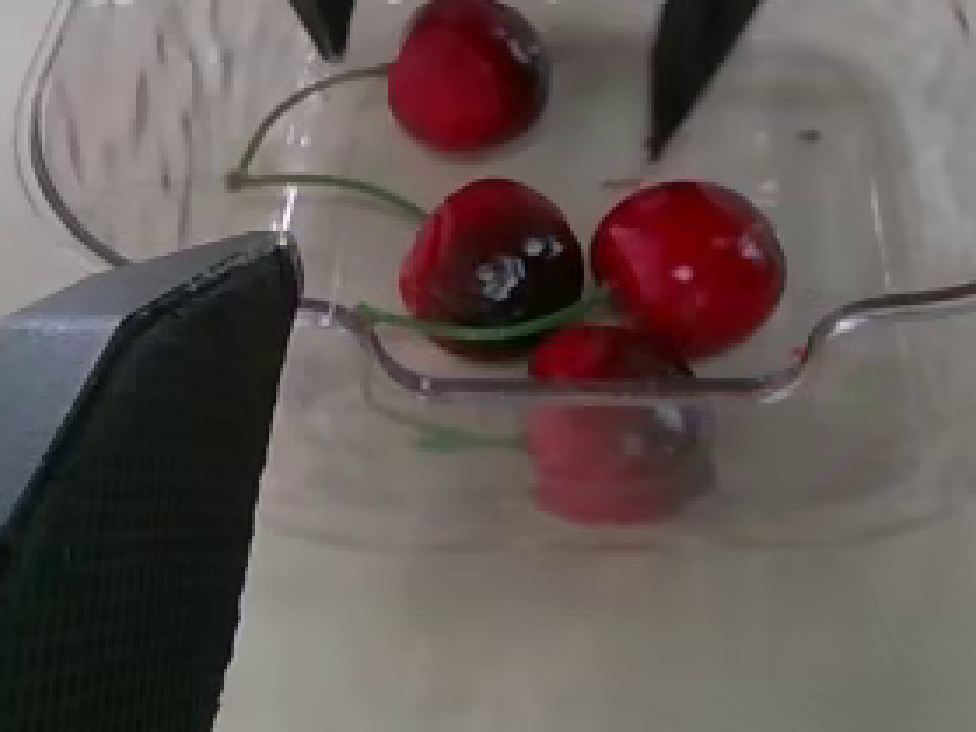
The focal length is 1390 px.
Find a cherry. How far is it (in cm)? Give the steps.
Position in the image: (690, 264)
Endpoints: (627, 199), (756, 328)
Span in the image = √((756 - 627)² + (328 - 199)²) = 182 px
Actual span ≈ 3.0 cm
Depth = focal length × actual span / span in the image = 1390 × 3.0 / 182 = 22.9 cm
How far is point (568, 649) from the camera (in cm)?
20.3
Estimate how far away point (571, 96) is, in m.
0.28
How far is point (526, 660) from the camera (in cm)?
20.2
